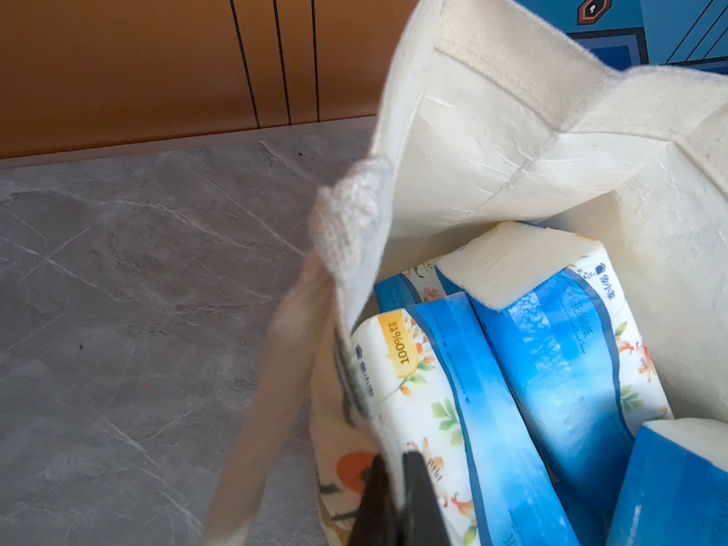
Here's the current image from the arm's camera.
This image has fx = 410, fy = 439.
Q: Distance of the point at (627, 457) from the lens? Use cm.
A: 19.6 cm
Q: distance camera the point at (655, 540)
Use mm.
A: 165 mm
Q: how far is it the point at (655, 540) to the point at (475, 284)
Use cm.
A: 12.2 cm
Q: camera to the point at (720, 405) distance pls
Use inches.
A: 8.1 in
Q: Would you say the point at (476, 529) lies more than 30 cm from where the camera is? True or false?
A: false
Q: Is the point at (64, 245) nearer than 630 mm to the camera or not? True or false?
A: true
